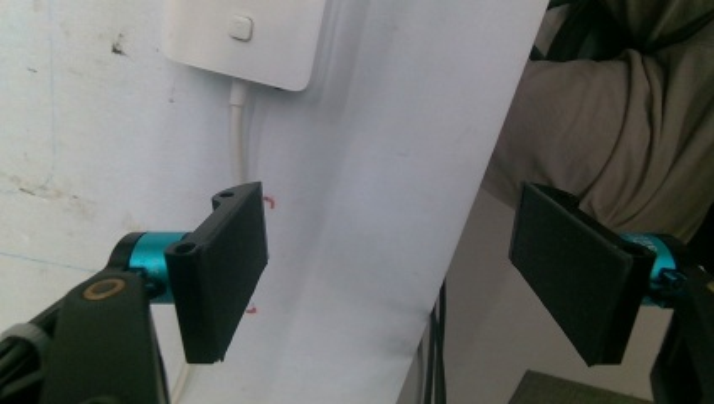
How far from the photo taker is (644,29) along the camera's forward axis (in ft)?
1.312

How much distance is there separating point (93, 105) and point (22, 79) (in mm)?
44

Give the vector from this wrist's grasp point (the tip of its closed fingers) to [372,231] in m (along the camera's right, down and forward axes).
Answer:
(0.002, 0.015, 0.163)

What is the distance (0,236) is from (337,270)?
0.253m

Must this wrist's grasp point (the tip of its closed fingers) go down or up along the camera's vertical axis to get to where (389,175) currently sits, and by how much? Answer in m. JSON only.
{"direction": "up", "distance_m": 0.026}

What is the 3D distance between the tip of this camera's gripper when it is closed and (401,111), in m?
0.152

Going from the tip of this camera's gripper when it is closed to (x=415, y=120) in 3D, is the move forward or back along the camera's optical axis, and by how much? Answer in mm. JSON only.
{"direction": "forward", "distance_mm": 136}

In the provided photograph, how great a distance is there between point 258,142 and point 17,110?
16.0 centimetres

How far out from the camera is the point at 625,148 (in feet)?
1.178

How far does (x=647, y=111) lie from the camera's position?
363 millimetres

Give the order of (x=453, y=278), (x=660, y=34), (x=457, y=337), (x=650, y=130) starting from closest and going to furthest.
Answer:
(x=650, y=130), (x=660, y=34), (x=453, y=278), (x=457, y=337)

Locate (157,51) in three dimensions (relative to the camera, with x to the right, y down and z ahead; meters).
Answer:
(-0.128, -0.096, 0.232)

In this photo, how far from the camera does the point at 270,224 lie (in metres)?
0.273

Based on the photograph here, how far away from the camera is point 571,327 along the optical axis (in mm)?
87

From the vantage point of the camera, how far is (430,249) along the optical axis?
28.3 centimetres

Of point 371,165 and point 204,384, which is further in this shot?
point 204,384

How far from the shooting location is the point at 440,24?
0.754 feet

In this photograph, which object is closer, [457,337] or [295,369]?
[295,369]

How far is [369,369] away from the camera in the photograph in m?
0.321

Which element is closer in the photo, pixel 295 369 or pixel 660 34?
pixel 295 369

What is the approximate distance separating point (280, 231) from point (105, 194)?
0.420 ft

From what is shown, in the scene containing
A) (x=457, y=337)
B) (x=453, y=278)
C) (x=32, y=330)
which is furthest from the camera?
(x=457, y=337)

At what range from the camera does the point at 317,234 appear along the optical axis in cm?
27.7

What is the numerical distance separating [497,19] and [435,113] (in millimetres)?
69

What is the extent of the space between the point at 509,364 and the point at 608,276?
4.032ft

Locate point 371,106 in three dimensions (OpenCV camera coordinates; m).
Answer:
(0.009, -0.064, 0.246)

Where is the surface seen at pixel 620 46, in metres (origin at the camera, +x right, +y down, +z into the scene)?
(0.323, -0.191, 0.445)
